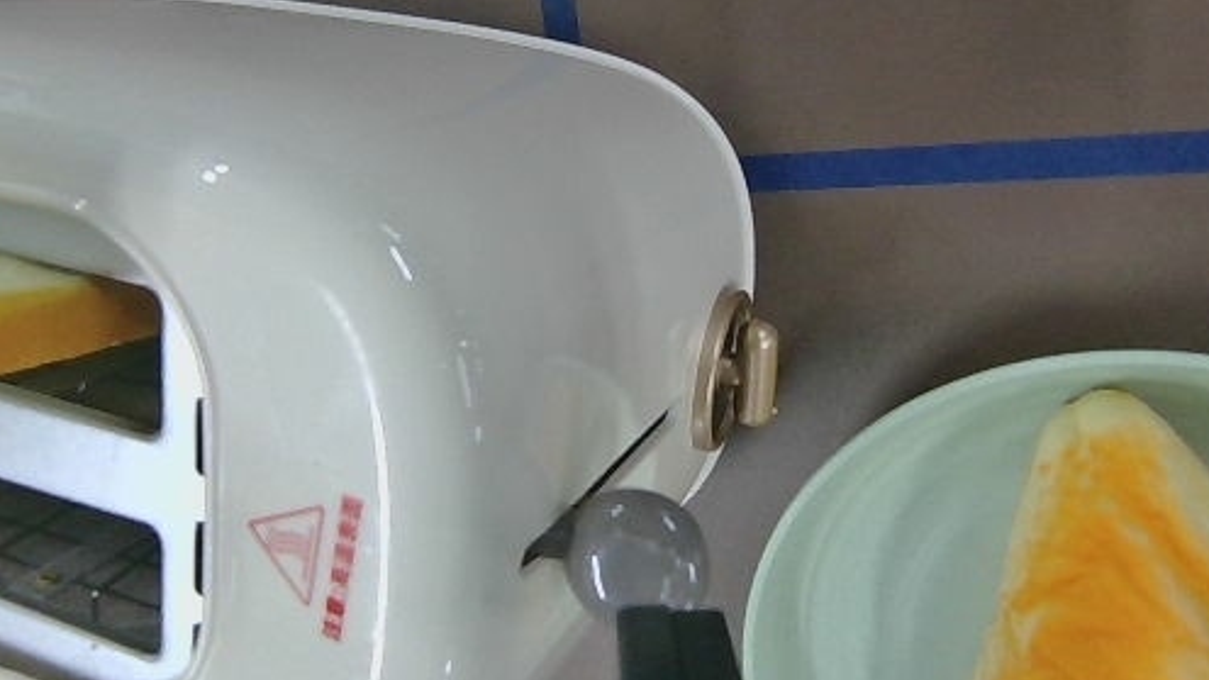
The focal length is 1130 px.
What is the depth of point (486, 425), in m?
0.16
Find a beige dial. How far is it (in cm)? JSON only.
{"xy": [734, 371], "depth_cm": 26.3}
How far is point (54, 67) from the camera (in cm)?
18.6
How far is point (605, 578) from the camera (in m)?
0.18
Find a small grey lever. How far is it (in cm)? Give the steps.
Pixel: (639, 552)
Endpoints: (563, 561), (705, 541)
Span in pixels = sqrt((705 - 563)^2 + (561 - 541)^2) = 143 px
True span ≈ 2.3 cm
Depth = focal length * true span / span in pixels = 1130 * 2.3 / 143 = 18.2 cm
